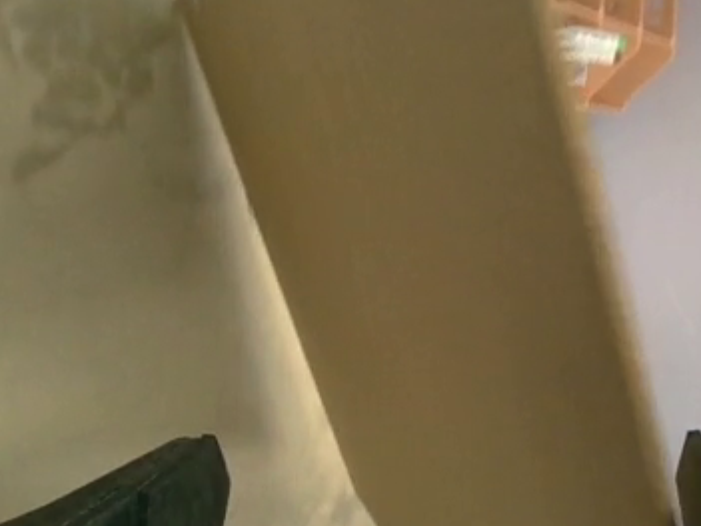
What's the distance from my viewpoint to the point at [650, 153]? 830 mm or so.
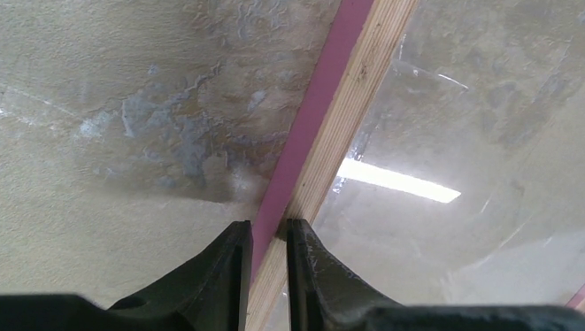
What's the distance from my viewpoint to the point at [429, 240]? 218 mm or so.
